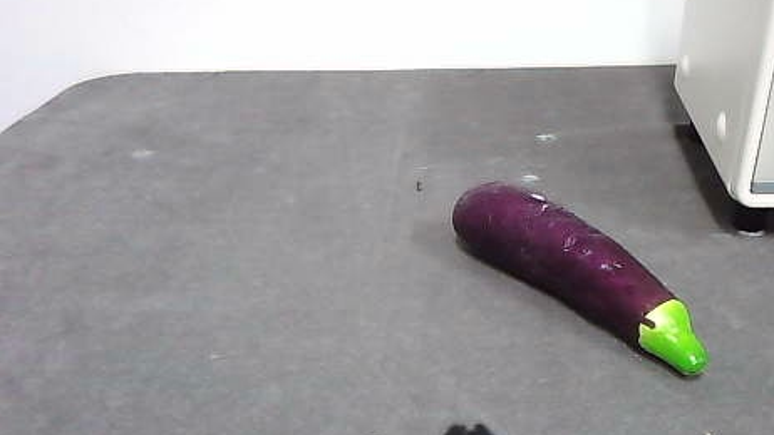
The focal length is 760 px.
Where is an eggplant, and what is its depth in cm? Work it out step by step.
Location: (523, 233)
Edge pixels: (569, 305), (608, 237)
Span in pixels = √((608 − 569)² + (305 − 237)²) = 78 px
Actual span ≈ 3.8 cm
Distance from the camera = focal length × actual span ÷ span in pixels = 760 × 3.8 ÷ 78 = 37.0 cm
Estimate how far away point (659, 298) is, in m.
0.335
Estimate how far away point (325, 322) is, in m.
0.372
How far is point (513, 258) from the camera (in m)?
0.391
